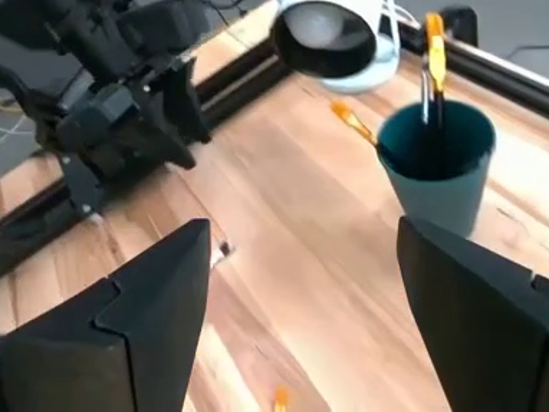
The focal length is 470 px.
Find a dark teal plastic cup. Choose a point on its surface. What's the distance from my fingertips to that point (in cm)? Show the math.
Where the fingertips would meet: at (312, 232), depth ≈ 10.9 cm
Dark teal plastic cup: at (436, 161), depth ≈ 37.3 cm
Forward = object depth − fingertip depth = 37.3 − 10.9 = 26.4 cm
Right of the fingertips ≈ 12.5 cm
Down from the fingertips ≈ -1.2 cm
Distance = √(forward² + right² + down²) = √(26.4² + 12.5² + (-1.2)²) = 29.2 cm
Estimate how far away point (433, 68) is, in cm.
31.9
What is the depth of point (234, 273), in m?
0.438
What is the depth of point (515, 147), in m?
0.430
